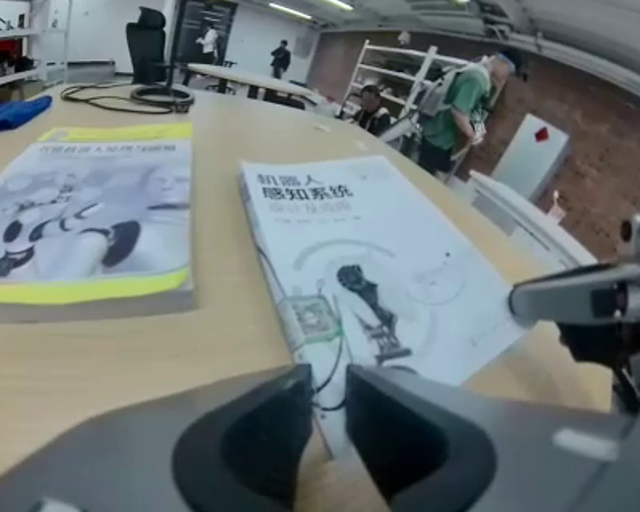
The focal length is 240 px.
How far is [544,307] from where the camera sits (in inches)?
5.18

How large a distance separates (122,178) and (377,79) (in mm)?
5534

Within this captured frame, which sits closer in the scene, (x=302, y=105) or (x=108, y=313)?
(x=108, y=313)

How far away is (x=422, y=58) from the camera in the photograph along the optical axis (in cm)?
301.7

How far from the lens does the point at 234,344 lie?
117 mm

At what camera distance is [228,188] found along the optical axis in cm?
23.1

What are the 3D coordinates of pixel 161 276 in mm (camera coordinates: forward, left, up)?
(114, 83, -11)

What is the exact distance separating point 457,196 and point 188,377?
2.050ft

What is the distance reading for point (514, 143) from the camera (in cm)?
208.0

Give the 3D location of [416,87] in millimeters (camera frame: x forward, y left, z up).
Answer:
(3104, -1478, 2585)

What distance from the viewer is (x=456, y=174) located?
3.35 meters

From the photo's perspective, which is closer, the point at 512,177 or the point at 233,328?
the point at 233,328

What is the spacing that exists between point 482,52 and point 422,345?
4.70 meters

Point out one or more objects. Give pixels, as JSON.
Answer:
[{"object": "white book", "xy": [368, 265]}]

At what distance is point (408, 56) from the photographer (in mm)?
3285

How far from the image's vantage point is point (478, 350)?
14.6 centimetres

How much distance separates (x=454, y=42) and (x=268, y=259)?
5.06 meters

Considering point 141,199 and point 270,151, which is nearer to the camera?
point 141,199
